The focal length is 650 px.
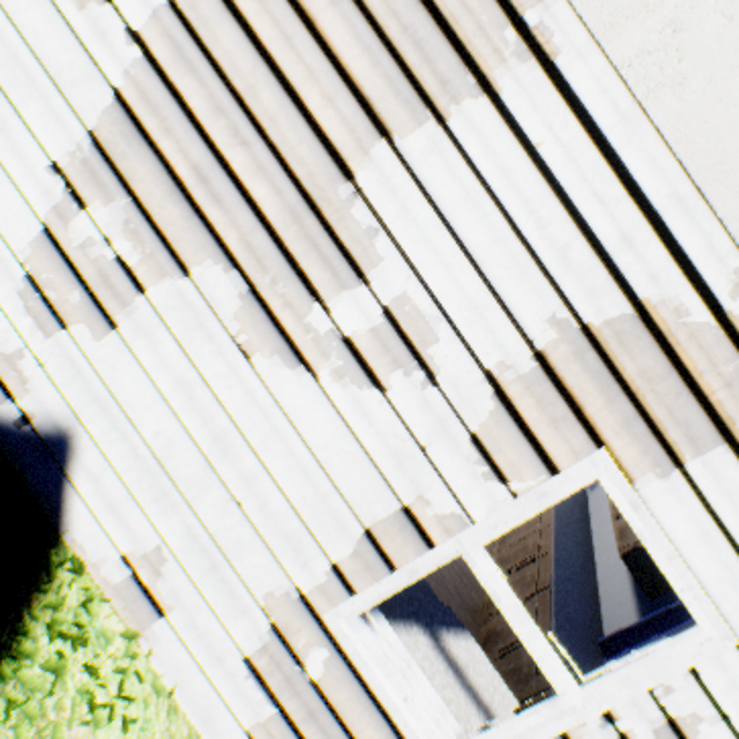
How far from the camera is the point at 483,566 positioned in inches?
122

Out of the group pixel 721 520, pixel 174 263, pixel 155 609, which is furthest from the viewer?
pixel 155 609

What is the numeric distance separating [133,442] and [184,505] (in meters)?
0.40

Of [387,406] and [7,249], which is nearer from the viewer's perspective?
[387,406]

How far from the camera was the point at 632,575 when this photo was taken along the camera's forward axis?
22.2ft

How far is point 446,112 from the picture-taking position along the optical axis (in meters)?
2.65

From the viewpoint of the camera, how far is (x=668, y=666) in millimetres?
2955

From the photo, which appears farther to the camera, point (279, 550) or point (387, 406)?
point (279, 550)

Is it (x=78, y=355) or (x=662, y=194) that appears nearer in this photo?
(x=662, y=194)

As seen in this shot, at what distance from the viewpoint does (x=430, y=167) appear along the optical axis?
273 cm

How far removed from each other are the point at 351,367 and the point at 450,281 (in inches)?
24.2

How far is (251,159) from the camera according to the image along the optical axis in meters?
2.94

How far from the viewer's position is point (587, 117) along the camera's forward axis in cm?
249

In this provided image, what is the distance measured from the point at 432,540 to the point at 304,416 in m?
0.83

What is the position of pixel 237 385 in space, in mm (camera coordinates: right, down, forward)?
(-609, 57, 3233)

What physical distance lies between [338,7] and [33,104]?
5.12ft

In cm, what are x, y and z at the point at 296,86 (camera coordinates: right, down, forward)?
(-32, -126, 280)

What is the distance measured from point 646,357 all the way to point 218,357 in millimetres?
1960

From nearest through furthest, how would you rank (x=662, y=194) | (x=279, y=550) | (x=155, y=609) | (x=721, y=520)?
(x=662, y=194) → (x=721, y=520) → (x=279, y=550) → (x=155, y=609)

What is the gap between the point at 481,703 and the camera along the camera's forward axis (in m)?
4.23

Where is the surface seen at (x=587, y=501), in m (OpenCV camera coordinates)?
(3.29, 1.94, 9.72)

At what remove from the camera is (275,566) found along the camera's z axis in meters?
3.41

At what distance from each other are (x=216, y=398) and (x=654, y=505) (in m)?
2.07
